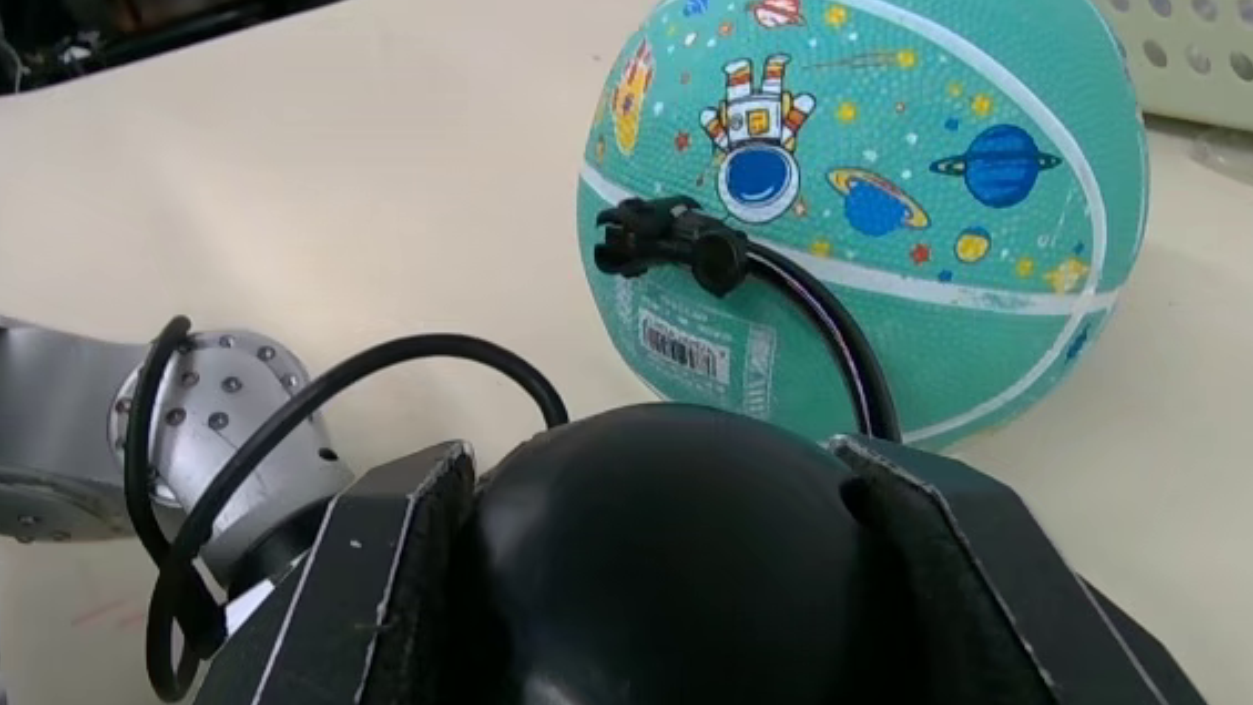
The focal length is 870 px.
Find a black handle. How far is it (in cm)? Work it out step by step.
Location: (661, 632)
Opposite edges: (464, 646), (892, 646)
Size in the image = 892 - 464 = 428 px
Physical size ≈ 3.7 cm
Depth = focal length * physical size / size in the image = 870 * 3.7 / 428 = 7.5 cm
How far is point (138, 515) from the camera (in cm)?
23.4
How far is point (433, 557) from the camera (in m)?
0.08
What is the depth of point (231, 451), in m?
0.24
